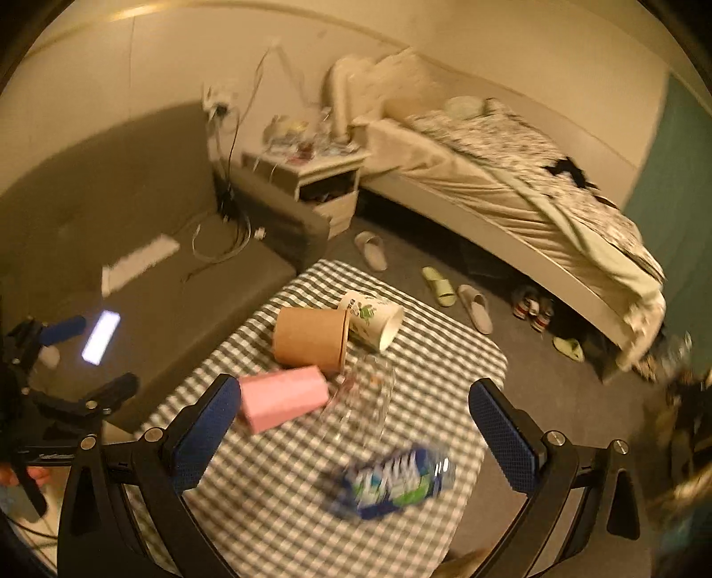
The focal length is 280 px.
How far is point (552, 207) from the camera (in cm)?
91.7
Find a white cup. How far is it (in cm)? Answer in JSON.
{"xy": [374, 318], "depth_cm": 36.2}
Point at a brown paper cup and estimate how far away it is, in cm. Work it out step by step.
Position in the image: (307, 336)
Edges: (272, 337), (346, 343)
Size in the image = sqrt((346 - 272)**2 + (343 - 337)**2) = 74 px
Physical size ~ 8.6 cm
Depth = focal length * physical size / size in the image = 280 * 8.6 / 74 = 32.5 cm
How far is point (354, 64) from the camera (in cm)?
106.5
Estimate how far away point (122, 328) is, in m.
0.53
